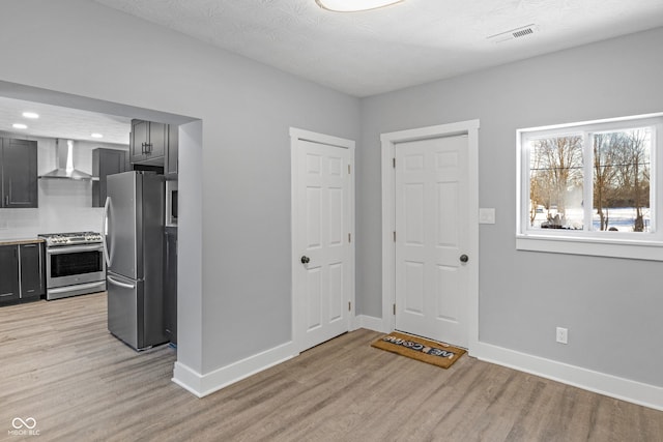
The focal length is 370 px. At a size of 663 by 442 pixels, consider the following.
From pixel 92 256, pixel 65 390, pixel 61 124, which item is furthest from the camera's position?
pixel 92 256

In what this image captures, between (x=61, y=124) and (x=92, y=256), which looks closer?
(x=61, y=124)

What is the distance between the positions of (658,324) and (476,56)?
2360 millimetres

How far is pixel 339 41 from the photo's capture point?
2736 mm

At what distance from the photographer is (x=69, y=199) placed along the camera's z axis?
6.25m

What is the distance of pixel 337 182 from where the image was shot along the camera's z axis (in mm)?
3920

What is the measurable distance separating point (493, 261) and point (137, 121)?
3.87 meters

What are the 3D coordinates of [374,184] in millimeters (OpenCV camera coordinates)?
(475, -401, 4121)

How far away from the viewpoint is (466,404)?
8.61 feet

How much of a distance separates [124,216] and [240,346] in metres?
1.84

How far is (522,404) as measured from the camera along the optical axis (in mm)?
2613

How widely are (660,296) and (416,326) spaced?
2006mm

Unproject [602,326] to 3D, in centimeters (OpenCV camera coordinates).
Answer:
(202, 79, 278)

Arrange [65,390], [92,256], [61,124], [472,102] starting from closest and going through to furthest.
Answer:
[65,390], [472,102], [61,124], [92,256]

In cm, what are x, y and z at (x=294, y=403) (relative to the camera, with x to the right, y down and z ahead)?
(-26, 129, 264)

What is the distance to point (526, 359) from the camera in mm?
3105

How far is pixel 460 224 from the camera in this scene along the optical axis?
3.54 metres

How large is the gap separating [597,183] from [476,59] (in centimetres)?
138

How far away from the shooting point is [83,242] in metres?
5.90

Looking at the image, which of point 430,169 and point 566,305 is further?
point 430,169

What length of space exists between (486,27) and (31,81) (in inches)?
108

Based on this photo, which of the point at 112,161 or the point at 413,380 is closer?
the point at 413,380

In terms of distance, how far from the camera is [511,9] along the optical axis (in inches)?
90.7
